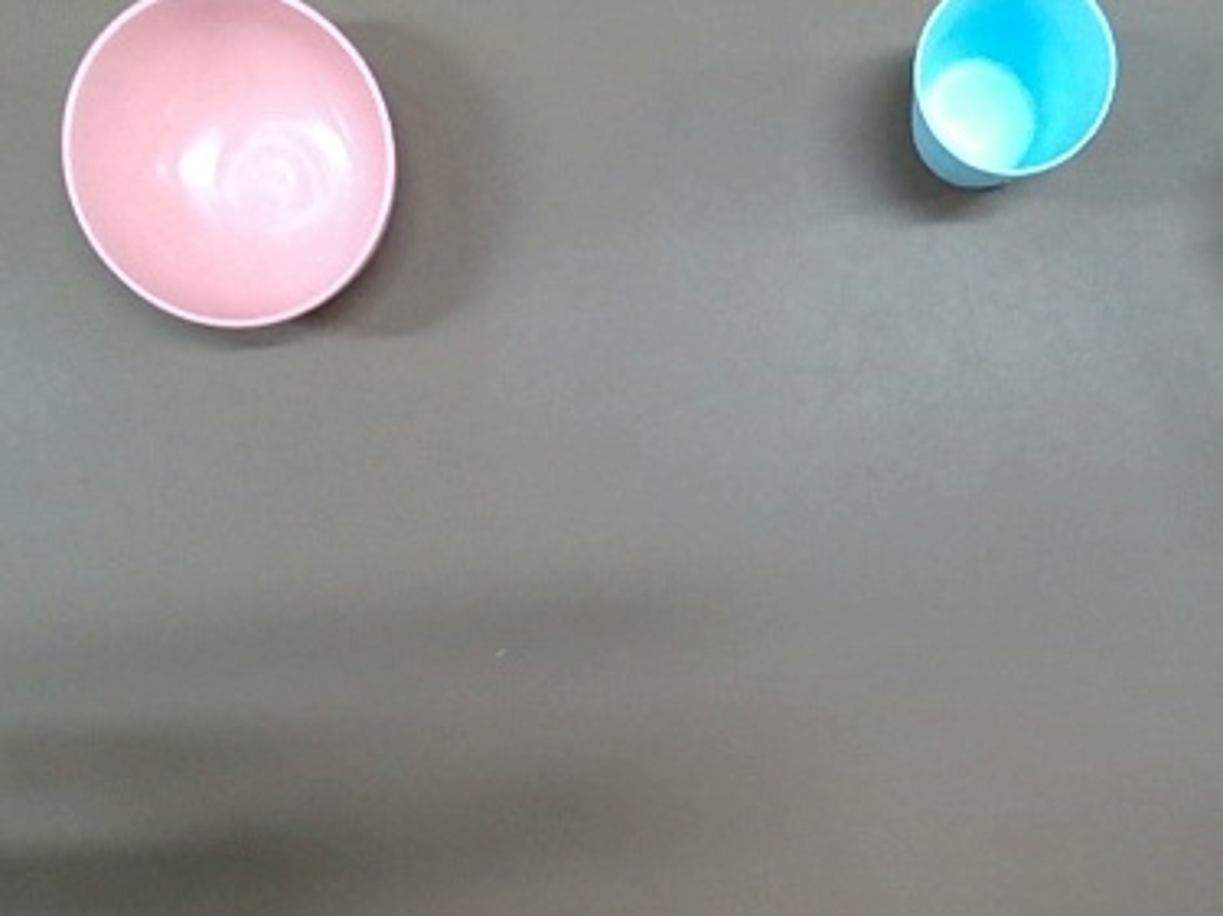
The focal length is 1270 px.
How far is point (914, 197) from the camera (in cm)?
55.7
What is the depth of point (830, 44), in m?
0.547
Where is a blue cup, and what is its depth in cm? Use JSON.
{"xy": [1015, 50], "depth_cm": 53.3}
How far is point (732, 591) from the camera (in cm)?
58.3
